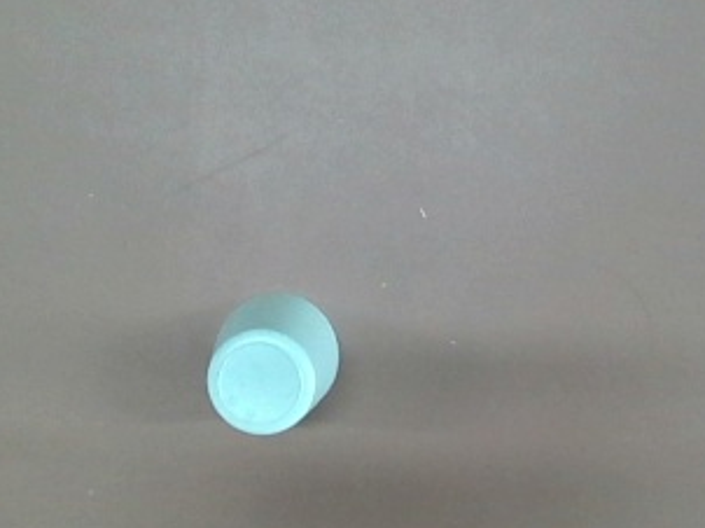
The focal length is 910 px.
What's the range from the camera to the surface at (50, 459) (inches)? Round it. Its depth is about 22 in.
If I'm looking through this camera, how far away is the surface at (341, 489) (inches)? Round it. Close to 22 in.
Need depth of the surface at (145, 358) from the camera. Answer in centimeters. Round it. Maybe 55 cm.
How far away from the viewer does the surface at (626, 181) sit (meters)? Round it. Depth: 0.54 m.
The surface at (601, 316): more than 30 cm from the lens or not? yes
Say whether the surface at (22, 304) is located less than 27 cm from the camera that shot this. no
